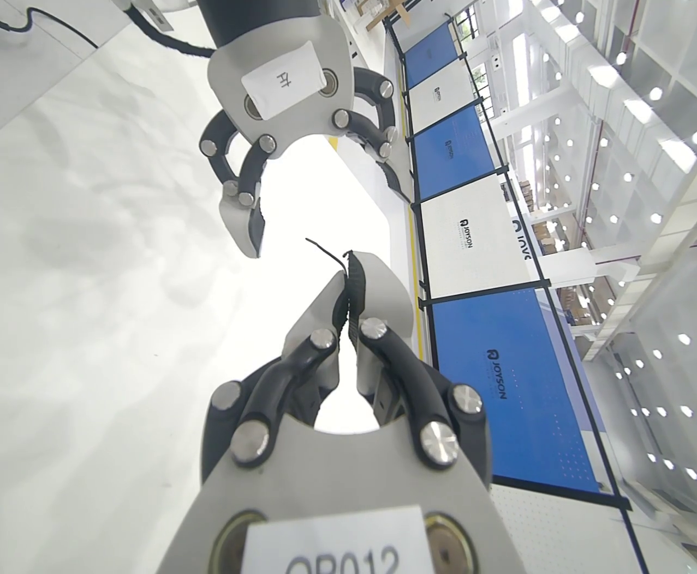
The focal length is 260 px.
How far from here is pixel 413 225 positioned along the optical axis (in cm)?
295.0

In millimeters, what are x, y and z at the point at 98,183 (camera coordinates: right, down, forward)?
(-203, -85, 197)

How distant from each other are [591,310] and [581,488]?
4.942m

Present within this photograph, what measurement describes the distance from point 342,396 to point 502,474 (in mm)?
2133

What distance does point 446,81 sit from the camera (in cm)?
357.1

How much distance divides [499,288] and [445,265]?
580 millimetres

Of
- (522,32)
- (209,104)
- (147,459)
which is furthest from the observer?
(522,32)

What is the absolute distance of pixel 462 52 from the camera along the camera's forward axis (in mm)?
3617

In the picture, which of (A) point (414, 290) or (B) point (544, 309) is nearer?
(B) point (544, 309)

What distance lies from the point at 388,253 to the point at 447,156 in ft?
10.346

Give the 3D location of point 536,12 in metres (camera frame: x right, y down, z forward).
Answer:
(3.297, -4.829, 3.967)

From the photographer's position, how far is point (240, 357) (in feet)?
0.888

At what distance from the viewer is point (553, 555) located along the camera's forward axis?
1438mm

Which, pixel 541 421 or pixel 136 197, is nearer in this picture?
pixel 136 197

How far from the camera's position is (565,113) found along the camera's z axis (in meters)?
4.289

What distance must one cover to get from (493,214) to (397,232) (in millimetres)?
1019

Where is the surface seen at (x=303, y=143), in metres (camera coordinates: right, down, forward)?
(-0.080, -0.266, 0.439)

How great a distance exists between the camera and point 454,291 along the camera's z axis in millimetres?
2518

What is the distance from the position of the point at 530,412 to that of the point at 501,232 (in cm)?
159.0

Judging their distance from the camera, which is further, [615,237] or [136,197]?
[615,237]

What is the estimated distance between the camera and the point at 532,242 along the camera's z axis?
7.308 feet

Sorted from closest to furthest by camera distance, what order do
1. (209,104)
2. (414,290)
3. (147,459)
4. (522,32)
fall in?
(147,459), (209,104), (414,290), (522,32)

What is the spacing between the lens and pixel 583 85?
12.003ft
